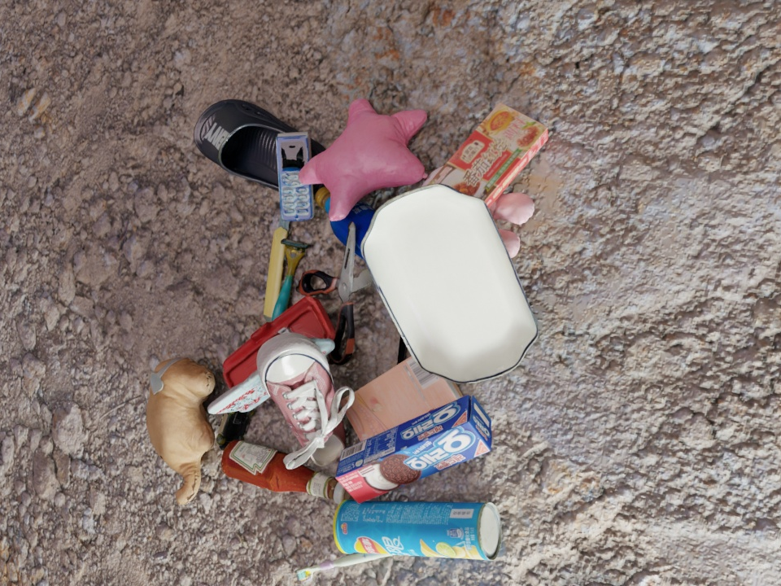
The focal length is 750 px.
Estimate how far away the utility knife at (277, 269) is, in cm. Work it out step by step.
Edge pixels: (282, 220), (269, 320)
Physical size parallel to the image plane ≈ 15.2 cm
Size in the image = √((282 − 269)² + (320 − 220)²) = 101 px
Distance from the camera = focal length × physical size / size in the image = 750 × 15.2 / 101 = 112.9 cm
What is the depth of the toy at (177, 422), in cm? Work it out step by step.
Edge pixels: (181, 358), (179, 504)
Physical size parallel to the image plane ≈ 23.2 cm
Size in the image = √((181 − 179)² + (504 − 358)²) = 146 px
Distance from the camera = focal length × physical size / size in the image = 750 × 23.2 / 146 = 119.2 cm
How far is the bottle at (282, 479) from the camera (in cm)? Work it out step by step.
Edge pixels: (221, 455), (349, 497)
Physical size parallel to the image plane ≈ 19.5 cm
Size in the image = √((349 − 221)² + (497 − 455)²) = 135 px
Distance from the camera = focal length × physical size / size in the image = 750 × 19.5 / 135 = 108.3 cm
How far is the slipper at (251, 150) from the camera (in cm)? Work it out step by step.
Edge pixels: (194, 128), (276, 157)
Physical size parallel to the image plane ≈ 13.1 cm
Size in the image = √((276 − 194)² + (157 − 128)²) = 87 px
Distance from the camera = focal length × physical size / size in the image = 750 × 13.1 / 87 = 112.9 cm
